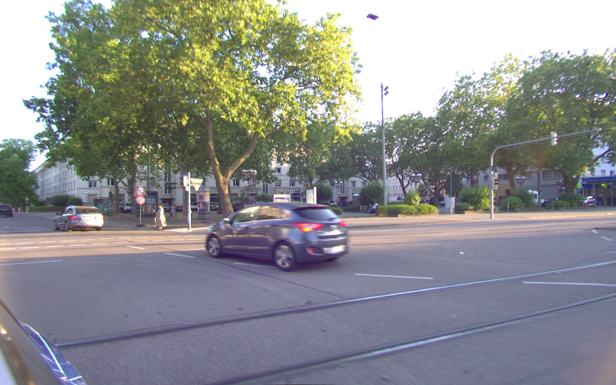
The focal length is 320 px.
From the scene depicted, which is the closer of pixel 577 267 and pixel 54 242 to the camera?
pixel 577 267

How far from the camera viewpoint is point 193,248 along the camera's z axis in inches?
424

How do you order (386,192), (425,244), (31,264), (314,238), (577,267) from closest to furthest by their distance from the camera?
1. (314,238)
2. (577,267)
3. (31,264)
4. (425,244)
5. (386,192)

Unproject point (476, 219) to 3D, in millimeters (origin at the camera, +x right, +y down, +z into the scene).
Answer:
(14337, 2289, 26441)

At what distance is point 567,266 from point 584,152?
129 feet

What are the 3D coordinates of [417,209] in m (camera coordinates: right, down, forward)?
(10.14, 1.51, 28.31)

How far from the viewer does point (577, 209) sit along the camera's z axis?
126 feet

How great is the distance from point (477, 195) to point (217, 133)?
2736 cm

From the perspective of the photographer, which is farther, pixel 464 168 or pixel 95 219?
pixel 464 168

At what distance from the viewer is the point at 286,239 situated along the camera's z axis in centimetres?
663

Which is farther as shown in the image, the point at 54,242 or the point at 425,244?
the point at 54,242

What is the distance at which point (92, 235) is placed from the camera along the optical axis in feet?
56.2

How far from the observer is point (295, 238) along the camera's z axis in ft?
21.0

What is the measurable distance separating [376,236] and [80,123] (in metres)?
28.3

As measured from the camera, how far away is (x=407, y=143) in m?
62.0

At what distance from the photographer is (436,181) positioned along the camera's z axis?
6453cm

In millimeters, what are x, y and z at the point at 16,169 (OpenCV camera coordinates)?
(-64994, -4913, 72544)

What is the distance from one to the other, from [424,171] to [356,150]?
1288 centimetres

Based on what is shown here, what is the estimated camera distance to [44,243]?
43.4 feet

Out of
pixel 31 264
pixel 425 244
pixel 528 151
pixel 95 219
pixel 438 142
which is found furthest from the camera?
pixel 438 142

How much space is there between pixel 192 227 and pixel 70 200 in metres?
59.6

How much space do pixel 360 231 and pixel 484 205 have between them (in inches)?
1186

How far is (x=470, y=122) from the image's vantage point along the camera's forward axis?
164 feet
